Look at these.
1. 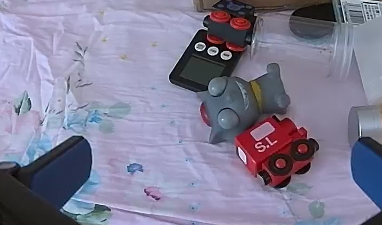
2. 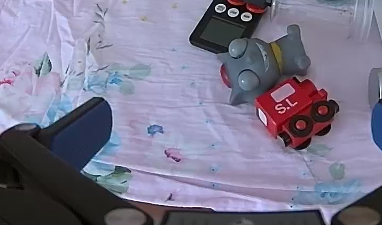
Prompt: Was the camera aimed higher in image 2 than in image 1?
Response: no

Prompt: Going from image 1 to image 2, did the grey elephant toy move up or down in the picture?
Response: up

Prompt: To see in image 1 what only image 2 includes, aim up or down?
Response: down

